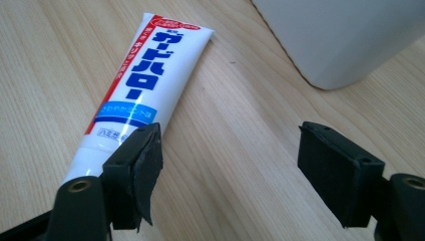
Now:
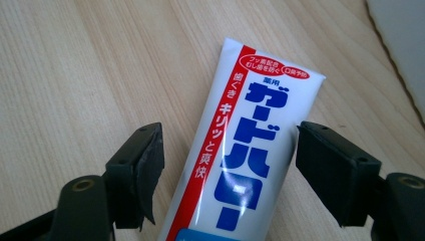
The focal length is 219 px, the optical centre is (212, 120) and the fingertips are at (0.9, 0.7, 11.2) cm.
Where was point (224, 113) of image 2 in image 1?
[136, 47]
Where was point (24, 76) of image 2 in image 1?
out of view
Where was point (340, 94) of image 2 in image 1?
[230, 44]
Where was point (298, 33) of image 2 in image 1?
[199, 10]
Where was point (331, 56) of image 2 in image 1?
[223, 22]
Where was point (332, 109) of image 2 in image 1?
[225, 53]
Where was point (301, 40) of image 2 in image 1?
[202, 14]
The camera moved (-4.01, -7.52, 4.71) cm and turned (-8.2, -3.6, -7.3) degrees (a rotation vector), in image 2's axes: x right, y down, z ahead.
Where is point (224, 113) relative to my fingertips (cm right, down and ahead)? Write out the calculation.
Same point in image 1: (136, 47)
Lens distortion: small
With the camera's turn undone = (136, 47) rotated by (8.2, 3.6, 7.3) degrees = (159, 3)
Disparity in y = 3 - 113 = -110 px
Pixels from centre = 3 - 120 = -117 px
Depth = (focal length * move down - pixels from centre * move ahead) / disparity = (219 * (-7.52) - (-117) * 4.71) / (-110) = (-1646.88 - (-551.07)) / (-110) = -1095.81 / (-110) = 10.0 cm
Right of the camera = (x - centre x) * depth / focal length = (224 - 212) * 10.0 / 219 = 0.5 cm
Down from the camera = (y - centre y) * depth / focal length = (113 - 120) * 10.0 / 219 = -0.3 cm
Offset = (right, down, depth) - fingertips = (0.5, -0.3, 10.0) - (0.9, 0.7, 11.2) = (-0.4, -1.0, -1.2) cm
Between the fingers? maybe
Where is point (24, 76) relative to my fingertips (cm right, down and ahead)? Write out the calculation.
Same point in image 1: out of view, so can't triangulate
Depth by eye: about 12.1 cm
Right of the camera = (x - centre x) * depth / focal length = (24 - 212) * 12.1 / 219 = -10.4 cm
Down from the camera = (y - centre y) * depth / focal length = (76 - 120) * 12.1 / 219 = -2.4 cm
Offset = (right, down, depth) - fingertips = (-10.4, -2.4, 12.1) - (0.9, 0.7, 11.2) = (-11.3, -3.1, 0.9) cm
Between the fingers? no
